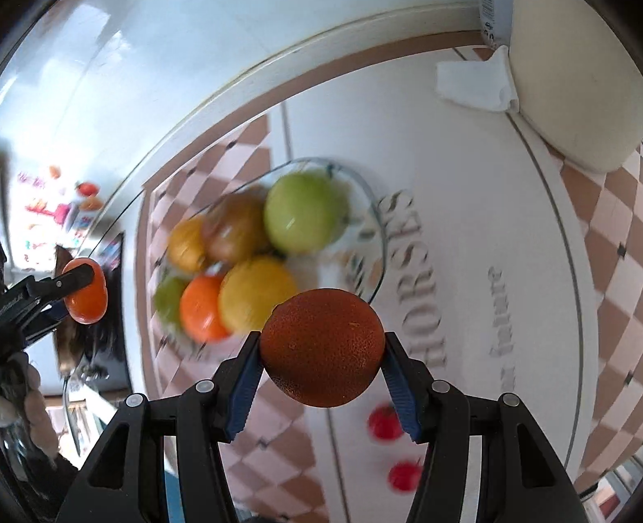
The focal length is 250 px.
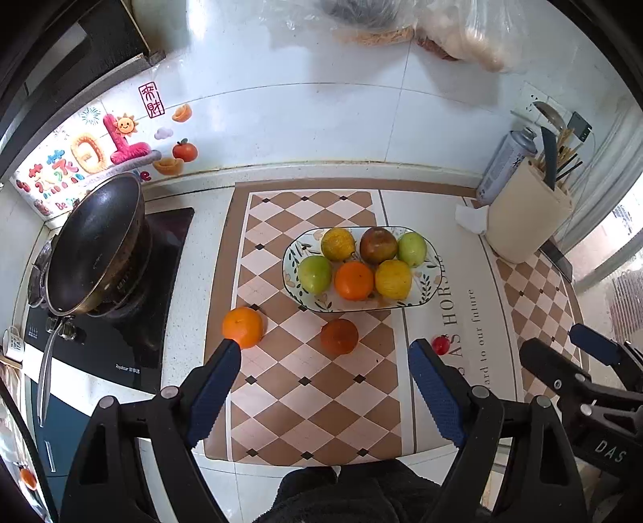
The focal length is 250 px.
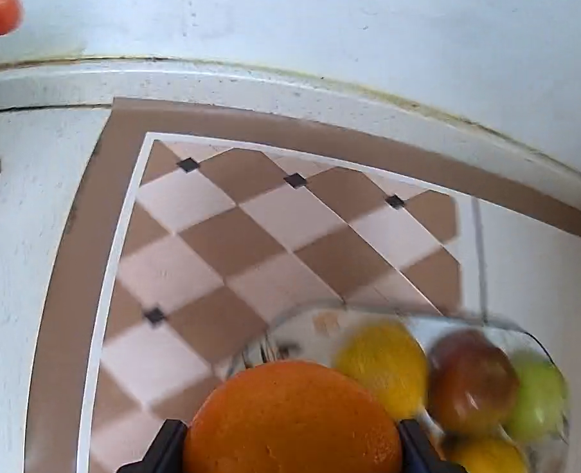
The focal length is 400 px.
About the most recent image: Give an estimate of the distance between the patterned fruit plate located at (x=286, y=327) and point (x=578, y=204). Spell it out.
Thirty-seven centimetres.
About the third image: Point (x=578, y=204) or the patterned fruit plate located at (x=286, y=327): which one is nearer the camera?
The patterned fruit plate located at (x=286, y=327).
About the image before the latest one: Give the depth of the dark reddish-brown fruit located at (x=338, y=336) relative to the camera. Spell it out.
Thirty-three centimetres.
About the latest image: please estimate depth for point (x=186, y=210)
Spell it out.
Twenty-eight centimetres.
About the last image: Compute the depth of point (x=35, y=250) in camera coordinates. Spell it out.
Twenty-five centimetres.
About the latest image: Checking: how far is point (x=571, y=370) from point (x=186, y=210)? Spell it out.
Thirty-seven centimetres.
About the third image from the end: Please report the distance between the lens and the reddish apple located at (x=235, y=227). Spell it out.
Eighteen centimetres.
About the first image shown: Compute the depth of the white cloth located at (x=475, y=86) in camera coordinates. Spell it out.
Seventeen centimetres.
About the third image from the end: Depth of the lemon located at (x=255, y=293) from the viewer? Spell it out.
Sixteen centimetres.
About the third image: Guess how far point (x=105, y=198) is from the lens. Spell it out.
Twenty-eight centimetres.
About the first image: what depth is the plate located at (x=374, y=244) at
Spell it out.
Seventeen centimetres.
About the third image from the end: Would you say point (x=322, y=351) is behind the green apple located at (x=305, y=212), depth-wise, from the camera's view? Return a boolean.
False
